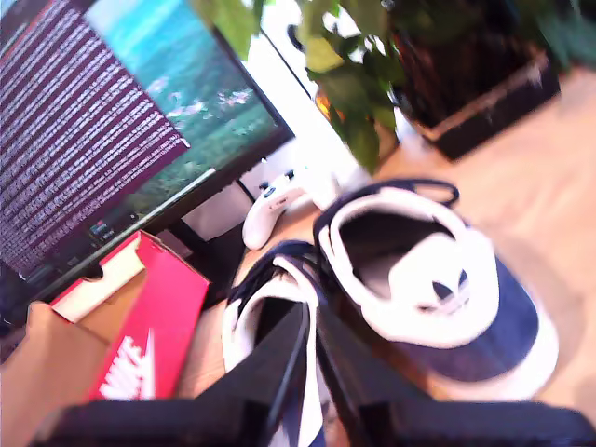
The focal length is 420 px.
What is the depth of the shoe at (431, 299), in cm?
21.2
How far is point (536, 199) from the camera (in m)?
0.314
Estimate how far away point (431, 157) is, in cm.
46.1
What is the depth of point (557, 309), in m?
0.241
